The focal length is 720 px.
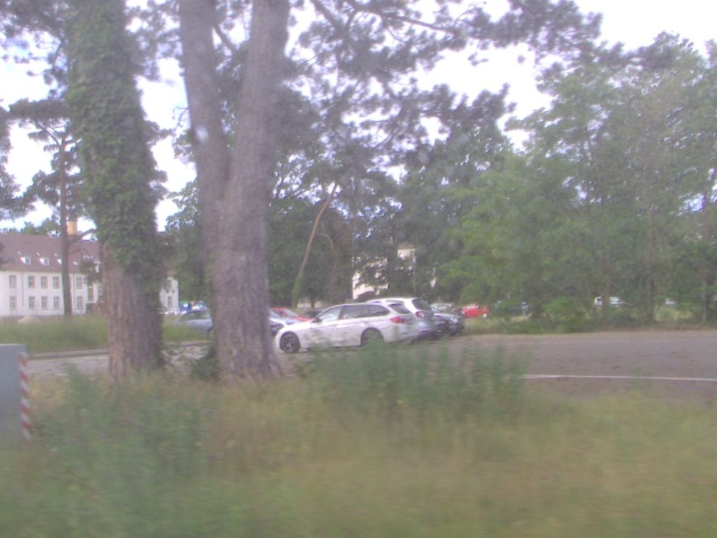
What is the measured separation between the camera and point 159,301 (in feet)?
29.1

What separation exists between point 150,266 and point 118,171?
3.80 ft

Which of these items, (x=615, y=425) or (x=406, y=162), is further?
(x=406, y=162)

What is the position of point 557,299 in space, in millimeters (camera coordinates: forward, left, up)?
(26156, -6882, -1073)

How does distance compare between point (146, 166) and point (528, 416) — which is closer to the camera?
point (528, 416)

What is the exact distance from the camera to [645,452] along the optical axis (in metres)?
5.44

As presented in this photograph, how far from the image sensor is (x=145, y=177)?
8.67 m

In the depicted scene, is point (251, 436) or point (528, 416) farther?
point (528, 416)

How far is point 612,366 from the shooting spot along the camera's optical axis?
42.3 feet

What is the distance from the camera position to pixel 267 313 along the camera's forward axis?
30.0ft

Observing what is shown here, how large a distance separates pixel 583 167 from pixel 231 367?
2071cm

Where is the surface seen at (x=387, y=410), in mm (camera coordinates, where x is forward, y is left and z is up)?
(6465, -252, -1215)

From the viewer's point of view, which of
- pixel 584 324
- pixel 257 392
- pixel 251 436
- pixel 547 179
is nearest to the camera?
pixel 251 436

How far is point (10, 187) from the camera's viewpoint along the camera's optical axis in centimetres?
5849

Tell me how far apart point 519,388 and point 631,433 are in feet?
4.08

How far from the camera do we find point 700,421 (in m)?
6.70

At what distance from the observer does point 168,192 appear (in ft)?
29.4

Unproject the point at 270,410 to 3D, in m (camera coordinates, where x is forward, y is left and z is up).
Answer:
(6.35, 0.79, -1.21)

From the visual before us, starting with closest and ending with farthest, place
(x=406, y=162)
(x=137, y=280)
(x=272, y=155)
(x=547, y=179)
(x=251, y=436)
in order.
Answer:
(x=251, y=436), (x=137, y=280), (x=272, y=155), (x=406, y=162), (x=547, y=179)

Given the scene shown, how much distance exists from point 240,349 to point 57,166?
33.0 meters

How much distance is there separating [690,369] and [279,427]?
27.1ft

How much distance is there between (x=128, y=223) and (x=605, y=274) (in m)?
23.6

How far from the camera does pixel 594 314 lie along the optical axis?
87.7 feet
